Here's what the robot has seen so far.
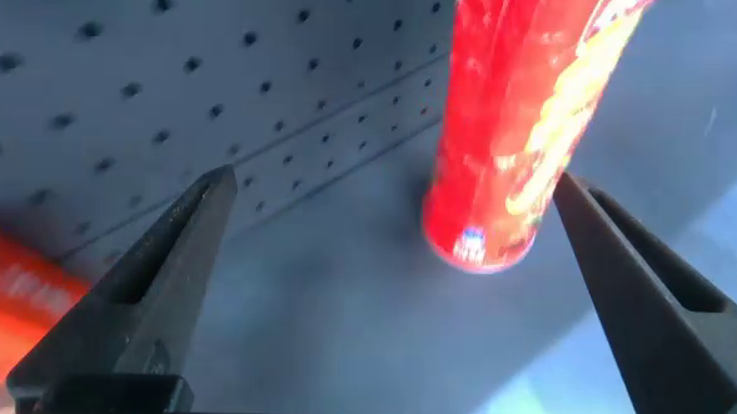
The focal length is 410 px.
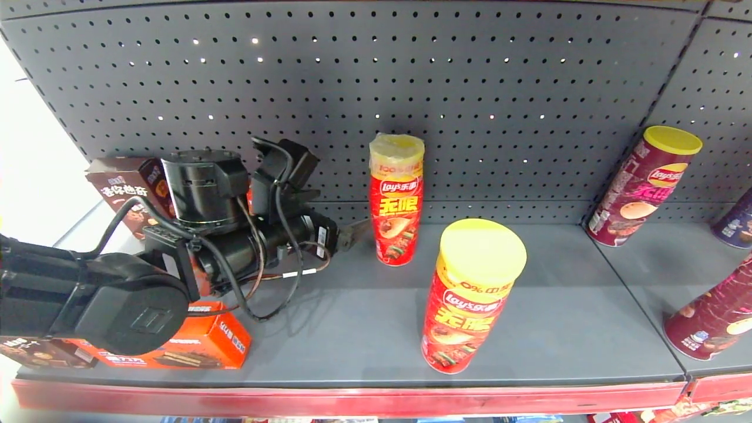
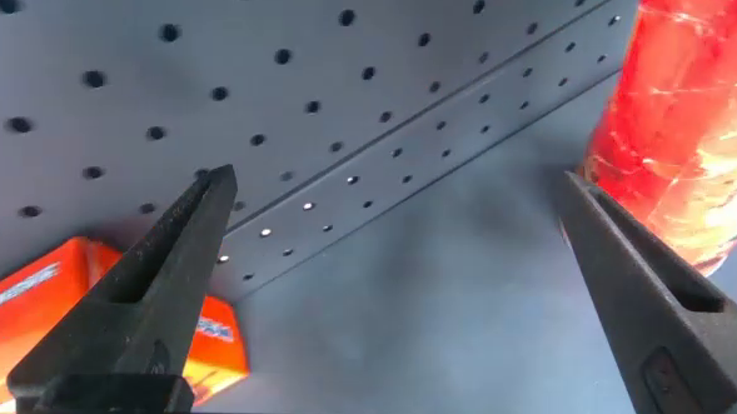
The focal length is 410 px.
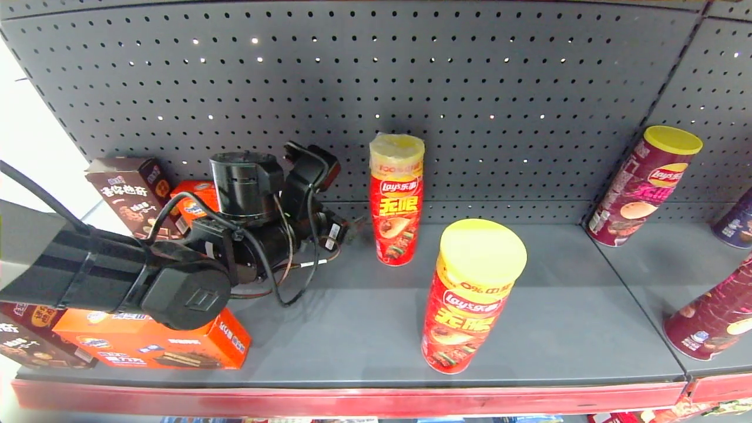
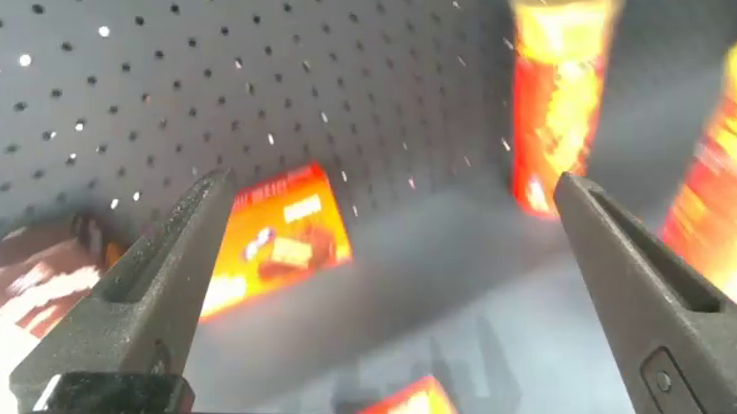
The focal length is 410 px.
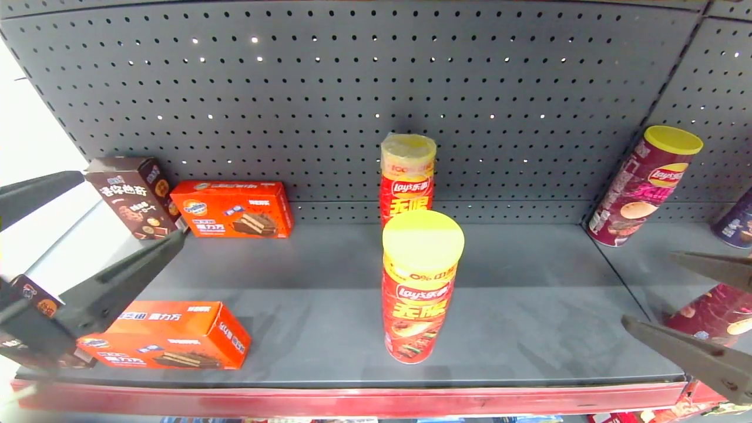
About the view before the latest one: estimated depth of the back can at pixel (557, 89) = 13 inches.
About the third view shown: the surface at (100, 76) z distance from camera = 4 inches.
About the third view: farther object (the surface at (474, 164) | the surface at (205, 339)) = The surface at (474, 164).
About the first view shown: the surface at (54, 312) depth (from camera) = 6 inches.
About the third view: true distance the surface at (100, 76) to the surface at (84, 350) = 3 inches.
